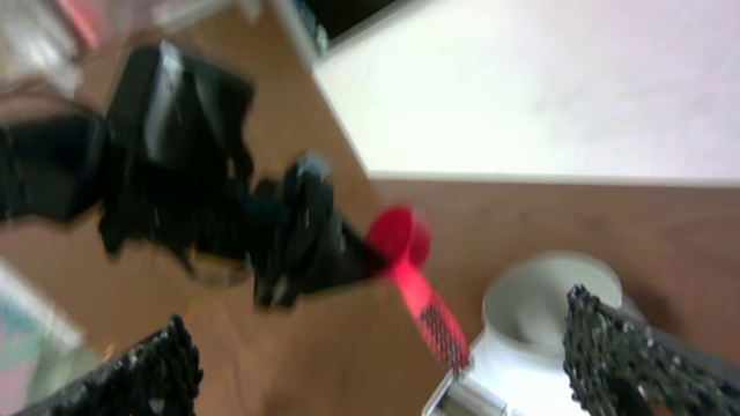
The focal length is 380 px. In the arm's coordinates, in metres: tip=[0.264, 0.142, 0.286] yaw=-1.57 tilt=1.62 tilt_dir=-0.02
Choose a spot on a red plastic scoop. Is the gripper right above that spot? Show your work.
Red plastic scoop: pixel (399, 238)
Where the gripper would land: below the image
Error right in the image ≈ -0.006 m
Error up in the image ≈ 0.194 m
Image right, in the arm's axes = (cos(yaw), sin(yaw)) = (cos(-1.57), sin(-1.57)) = (0.001, -1.000)
Image up, in the arm's axes = (-sin(yaw), cos(yaw)) = (1.000, 0.001)
Move = error right × image right + error up × image up = -0.006 × (0.001, -1.000) + 0.194 × (1.000, 0.001) = (0.194, 0.006) m
Target = tip + move = (0.264, 0.142) + (0.194, 0.006) = (0.458, 0.148) m
Length of the move = √(0.194² + 0.006²) = 0.194 m
Lined up (within 0.02 m)? 0.194 ≥ 0.02, so no
